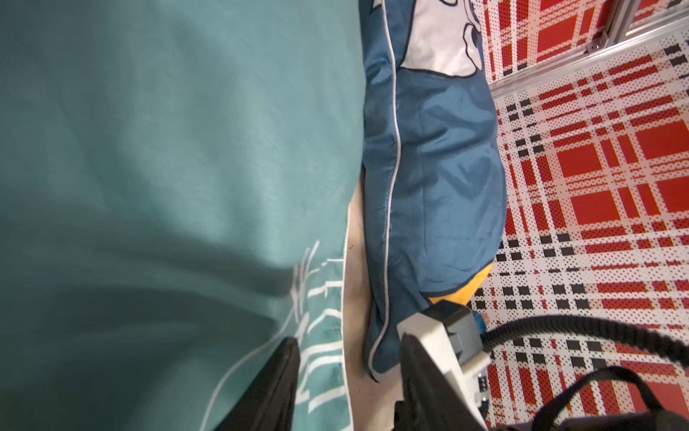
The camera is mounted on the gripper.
depth to the point at <626, 53>: 22.6 in
depth to the point at <364, 237>: 11.6 in
closer: the point at <522, 69> or the point at <630, 307>: the point at <630, 307>
the point at <628, 257> depth (from camera): 19.8 in
depth of the point at <572, 342>: 20.7 in
